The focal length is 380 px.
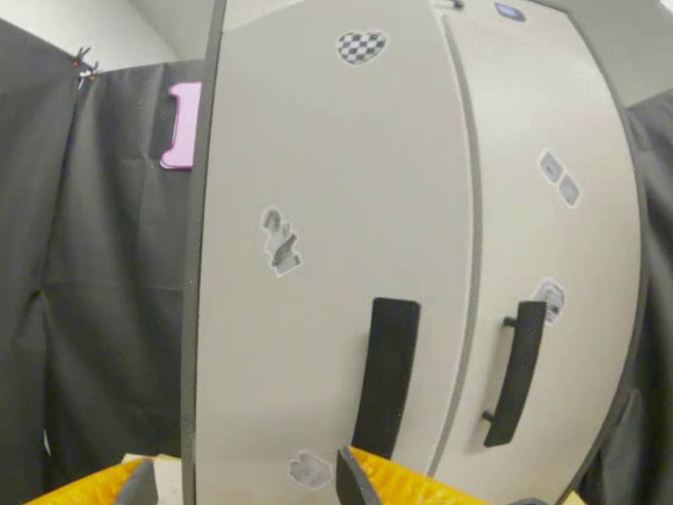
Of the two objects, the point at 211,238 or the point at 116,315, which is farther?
the point at 116,315

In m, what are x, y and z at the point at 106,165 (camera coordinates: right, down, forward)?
(-0.645, -0.303, 0.893)

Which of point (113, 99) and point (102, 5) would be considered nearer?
point (113, 99)

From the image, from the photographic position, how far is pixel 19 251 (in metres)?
0.709

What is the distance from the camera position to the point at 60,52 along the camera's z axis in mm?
815

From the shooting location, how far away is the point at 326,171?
0.341 m

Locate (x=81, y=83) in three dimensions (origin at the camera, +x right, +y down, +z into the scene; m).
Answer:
(-0.809, -0.692, 0.921)

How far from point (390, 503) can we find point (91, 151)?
1.170 m

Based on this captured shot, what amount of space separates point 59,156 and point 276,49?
91.5 centimetres

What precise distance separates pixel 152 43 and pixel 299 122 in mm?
2305

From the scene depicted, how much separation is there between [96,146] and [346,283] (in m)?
0.989

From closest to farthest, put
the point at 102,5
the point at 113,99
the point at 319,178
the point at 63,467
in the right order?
the point at 319,178 → the point at 63,467 → the point at 113,99 → the point at 102,5

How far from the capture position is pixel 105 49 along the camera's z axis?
4.364 ft

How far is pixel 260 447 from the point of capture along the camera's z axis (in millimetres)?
341

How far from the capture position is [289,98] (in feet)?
1.173

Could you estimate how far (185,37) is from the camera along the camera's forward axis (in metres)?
2.043

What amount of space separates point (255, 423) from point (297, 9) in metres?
0.540

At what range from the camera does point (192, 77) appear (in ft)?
3.203

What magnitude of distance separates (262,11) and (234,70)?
0.396 feet

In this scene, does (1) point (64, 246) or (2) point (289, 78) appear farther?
(1) point (64, 246)

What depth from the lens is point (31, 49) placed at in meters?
0.680

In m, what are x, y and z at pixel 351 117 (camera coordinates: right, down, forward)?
(0.020, -0.144, 0.335)

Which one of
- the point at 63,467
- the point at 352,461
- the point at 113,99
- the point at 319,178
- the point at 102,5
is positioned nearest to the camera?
the point at 352,461
